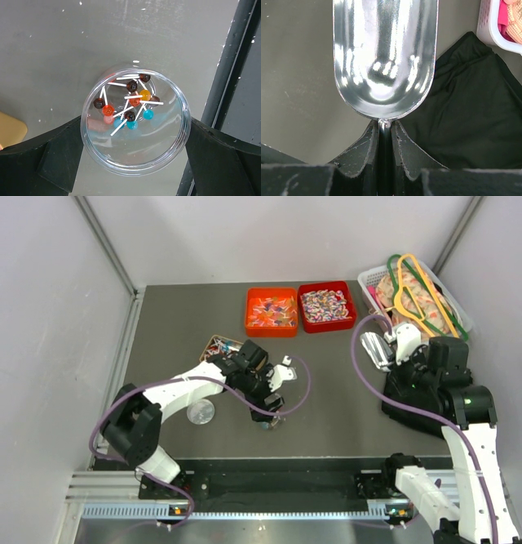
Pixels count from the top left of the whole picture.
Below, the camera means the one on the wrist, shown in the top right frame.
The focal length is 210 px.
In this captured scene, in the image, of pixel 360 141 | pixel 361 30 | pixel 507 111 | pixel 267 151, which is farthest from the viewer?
pixel 507 111

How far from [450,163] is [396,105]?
28.8 centimetres

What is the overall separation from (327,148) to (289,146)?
0.06m

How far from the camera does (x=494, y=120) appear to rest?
38.3cm

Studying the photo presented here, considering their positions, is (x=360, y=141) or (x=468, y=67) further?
(x=468, y=67)

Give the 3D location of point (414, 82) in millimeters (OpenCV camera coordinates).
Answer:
(14, -10, 136)

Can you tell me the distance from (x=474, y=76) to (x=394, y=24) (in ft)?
0.91

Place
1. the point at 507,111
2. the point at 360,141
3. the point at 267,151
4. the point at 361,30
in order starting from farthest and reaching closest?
the point at 507,111 → the point at 267,151 → the point at 361,30 → the point at 360,141

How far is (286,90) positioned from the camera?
35.9 cm

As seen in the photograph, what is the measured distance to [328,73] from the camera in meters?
0.37

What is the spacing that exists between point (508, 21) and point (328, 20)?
12.28 inches

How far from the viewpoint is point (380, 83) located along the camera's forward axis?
13.4 cm

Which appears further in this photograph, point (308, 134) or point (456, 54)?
point (456, 54)

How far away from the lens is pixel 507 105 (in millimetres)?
384

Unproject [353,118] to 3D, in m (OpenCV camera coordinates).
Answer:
(-0.068, 0.036, 0.381)

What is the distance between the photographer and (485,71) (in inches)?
14.49

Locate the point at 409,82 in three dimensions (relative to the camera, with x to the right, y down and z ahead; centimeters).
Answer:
(1.1, -1.0, 13.6)

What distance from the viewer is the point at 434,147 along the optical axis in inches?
14.65

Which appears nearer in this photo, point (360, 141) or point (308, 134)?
point (360, 141)

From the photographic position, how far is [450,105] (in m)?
0.37

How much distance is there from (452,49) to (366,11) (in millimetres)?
306

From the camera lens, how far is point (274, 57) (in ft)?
1.16

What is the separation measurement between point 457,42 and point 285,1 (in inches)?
12.36
